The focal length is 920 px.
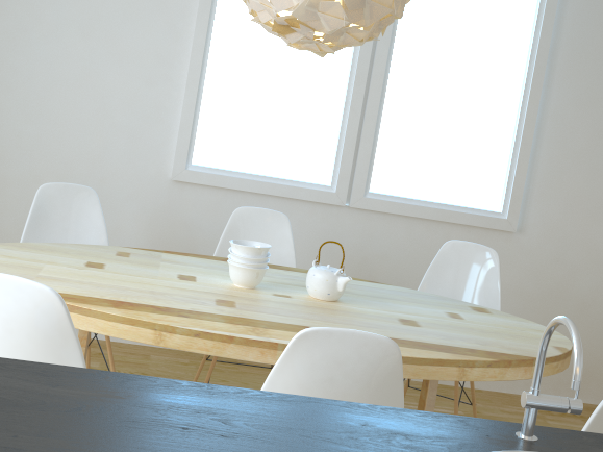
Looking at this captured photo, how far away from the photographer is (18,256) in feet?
10.5

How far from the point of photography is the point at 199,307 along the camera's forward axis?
292 centimetres

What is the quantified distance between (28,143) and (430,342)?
2.62m

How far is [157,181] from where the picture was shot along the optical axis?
482 cm

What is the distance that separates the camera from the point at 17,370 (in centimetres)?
142

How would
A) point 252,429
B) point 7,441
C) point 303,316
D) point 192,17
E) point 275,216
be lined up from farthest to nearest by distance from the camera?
point 192,17 > point 275,216 > point 303,316 > point 252,429 > point 7,441

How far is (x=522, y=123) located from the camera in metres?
4.96

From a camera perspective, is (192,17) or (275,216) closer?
(275,216)

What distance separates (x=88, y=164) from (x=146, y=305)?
210cm

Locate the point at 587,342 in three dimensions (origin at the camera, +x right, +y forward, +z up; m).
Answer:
(1.60, 5.23, -0.64)

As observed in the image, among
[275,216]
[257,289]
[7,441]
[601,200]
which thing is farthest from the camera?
[601,200]

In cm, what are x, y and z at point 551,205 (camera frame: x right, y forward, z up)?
(137, 508, 11)

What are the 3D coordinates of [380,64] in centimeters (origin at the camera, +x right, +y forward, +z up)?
(42, 480, 85)

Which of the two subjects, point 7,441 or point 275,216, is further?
point 275,216

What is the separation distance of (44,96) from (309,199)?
58.0 inches

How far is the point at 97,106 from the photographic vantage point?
4720mm

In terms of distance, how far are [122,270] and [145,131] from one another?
5.39ft

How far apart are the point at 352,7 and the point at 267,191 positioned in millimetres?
2087

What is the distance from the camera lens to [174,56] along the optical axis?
472 centimetres

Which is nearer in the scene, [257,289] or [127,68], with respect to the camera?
[257,289]

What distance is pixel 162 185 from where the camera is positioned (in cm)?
482

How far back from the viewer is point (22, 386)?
1.35m

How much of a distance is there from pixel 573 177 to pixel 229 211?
1.89 metres
